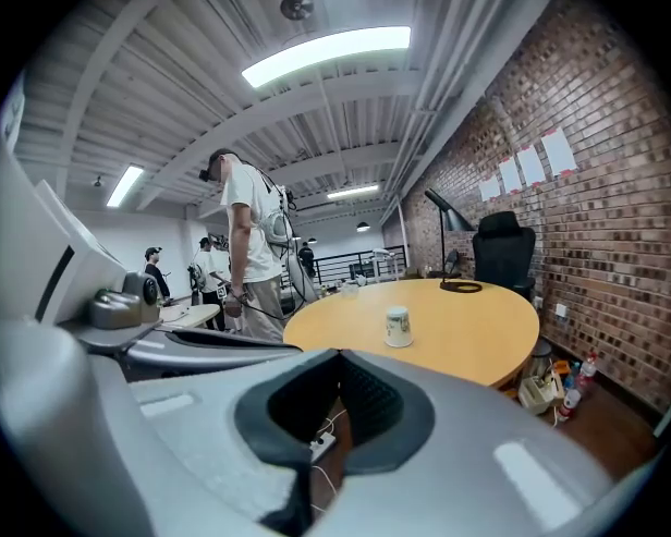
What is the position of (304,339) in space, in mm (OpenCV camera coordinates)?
(-104, 236, 519)

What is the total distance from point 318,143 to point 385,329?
330.4 centimetres

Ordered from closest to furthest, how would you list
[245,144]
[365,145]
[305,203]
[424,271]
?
1. [245,144]
2. [365,145]
3. [424,271]
4. [305,203]

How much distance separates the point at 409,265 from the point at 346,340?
16.334 ft

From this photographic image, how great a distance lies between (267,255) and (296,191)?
396.7 cm

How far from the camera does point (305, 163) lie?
2986 mm

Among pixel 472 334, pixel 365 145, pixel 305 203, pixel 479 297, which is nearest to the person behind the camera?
pixel 472 334

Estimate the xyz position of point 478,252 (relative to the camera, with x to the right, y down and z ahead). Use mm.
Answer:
(1179, -136, 1089)

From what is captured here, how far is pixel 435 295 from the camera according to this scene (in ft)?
2.292

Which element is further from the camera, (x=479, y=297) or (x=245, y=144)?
(x=245, y=144)

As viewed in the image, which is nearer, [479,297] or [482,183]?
[479,297]

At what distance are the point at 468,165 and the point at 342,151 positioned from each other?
7.495ft

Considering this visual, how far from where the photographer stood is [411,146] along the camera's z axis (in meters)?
2.273

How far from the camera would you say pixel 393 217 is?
4.986m

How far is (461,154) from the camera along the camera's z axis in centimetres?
156.7

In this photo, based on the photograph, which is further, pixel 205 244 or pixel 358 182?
pixel 358 182

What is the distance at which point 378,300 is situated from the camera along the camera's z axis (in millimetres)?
810

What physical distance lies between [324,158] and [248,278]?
118.71 inches

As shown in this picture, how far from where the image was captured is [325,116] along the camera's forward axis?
1.953m

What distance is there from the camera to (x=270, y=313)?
3.357 feet

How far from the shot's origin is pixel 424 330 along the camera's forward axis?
1.423 ft

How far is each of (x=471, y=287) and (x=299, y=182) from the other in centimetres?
420.9

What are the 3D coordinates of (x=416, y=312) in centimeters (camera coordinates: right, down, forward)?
(30.6, 16.5, 57.1)
